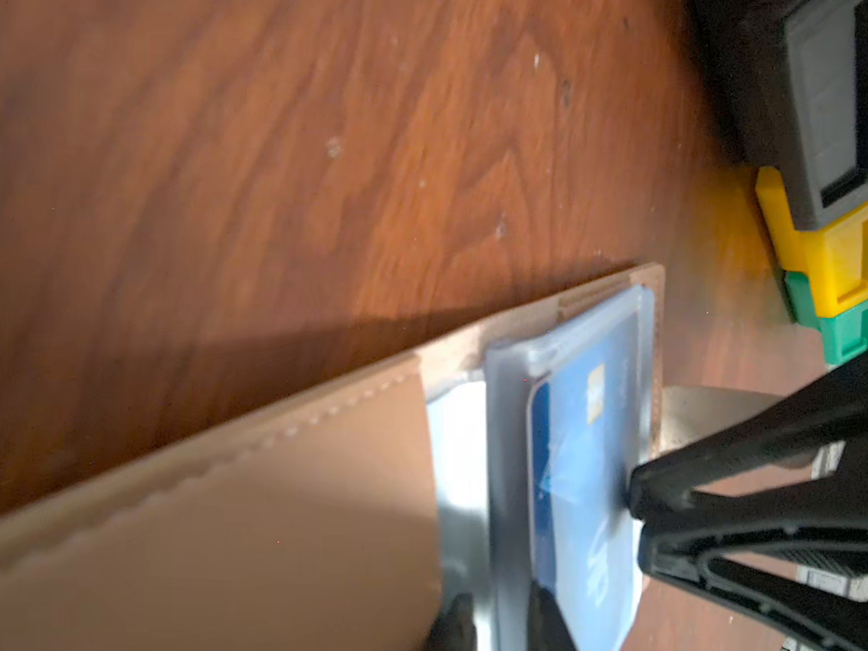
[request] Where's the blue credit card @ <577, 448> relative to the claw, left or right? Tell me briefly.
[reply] Should be right.
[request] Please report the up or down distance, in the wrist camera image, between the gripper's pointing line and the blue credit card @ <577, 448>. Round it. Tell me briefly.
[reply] 1 centimetre up in the wrist view.
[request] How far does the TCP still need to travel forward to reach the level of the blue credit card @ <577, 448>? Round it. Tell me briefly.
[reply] 3 centimetres or so.
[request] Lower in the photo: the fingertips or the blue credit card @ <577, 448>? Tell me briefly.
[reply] The fingertips are lower in the photo.
